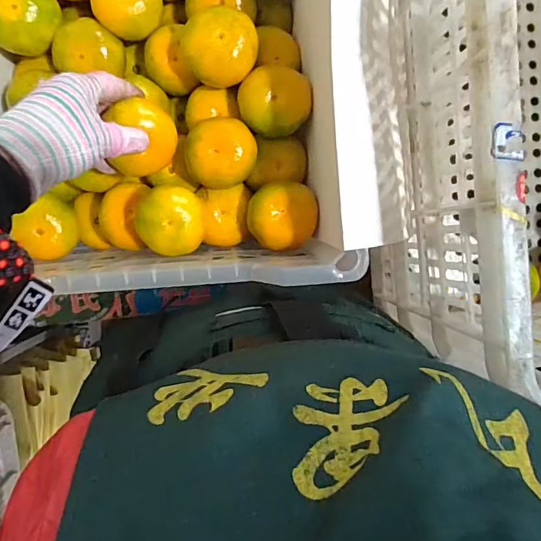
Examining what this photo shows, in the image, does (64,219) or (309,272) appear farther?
(64,219)

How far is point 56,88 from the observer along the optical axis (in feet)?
0.978

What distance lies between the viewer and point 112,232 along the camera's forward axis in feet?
1.437

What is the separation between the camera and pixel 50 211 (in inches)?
17.37

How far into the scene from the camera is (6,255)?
0.258 meters

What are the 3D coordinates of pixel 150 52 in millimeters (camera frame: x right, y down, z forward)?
(-116, -210, 426)

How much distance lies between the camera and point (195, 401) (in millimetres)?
193

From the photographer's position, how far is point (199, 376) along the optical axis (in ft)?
0.711

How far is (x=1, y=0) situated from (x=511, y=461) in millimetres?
513

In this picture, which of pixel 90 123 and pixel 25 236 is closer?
pixel 90 123

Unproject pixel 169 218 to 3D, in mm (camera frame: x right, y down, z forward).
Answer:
(-91, -46, 396)

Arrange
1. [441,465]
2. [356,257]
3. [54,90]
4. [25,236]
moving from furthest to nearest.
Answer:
[25,236] > [356,257] > [54,90] > [441,465]

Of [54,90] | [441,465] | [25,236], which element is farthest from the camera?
[25,236]

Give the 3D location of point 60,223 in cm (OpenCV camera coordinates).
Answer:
(-21.4, -4.8, 44.9)

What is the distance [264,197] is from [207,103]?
4.57 inches

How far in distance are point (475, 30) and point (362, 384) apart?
0.854 feet

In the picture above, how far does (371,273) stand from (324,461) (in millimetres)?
445

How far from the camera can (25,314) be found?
30.4 cm

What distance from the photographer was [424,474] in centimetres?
13.9

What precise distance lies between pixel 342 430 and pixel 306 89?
1.085ft

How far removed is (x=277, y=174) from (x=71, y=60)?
0.222 metres

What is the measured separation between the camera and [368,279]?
1.944ft

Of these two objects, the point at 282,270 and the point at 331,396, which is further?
the point at 282,270
